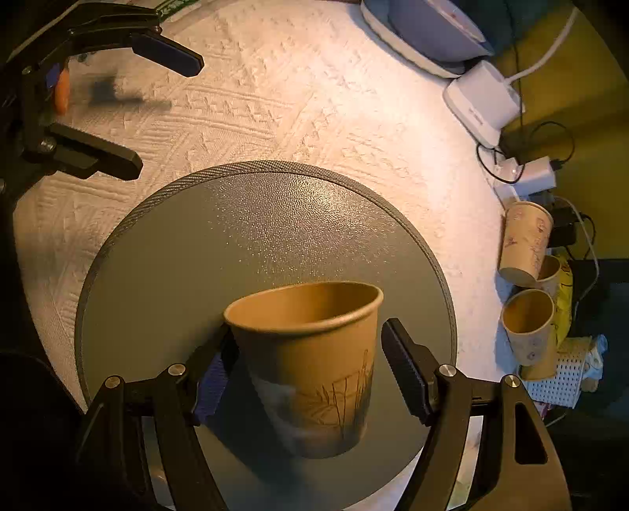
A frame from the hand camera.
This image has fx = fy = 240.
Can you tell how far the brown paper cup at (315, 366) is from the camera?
It's roughly 7.6 centimetres from the lens.
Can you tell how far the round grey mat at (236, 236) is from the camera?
It's roughly 14.0 centimetres from the lens.
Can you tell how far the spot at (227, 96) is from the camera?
It's roughly 14.3 centimetres from the lens.
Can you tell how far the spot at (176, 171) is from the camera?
It's roughly 13.1 centimetres from the lens.
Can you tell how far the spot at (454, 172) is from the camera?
It's roughly 21.0 centimetres from the lens.
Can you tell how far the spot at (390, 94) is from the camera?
It's roughly 19.2 centimetres from the lens.
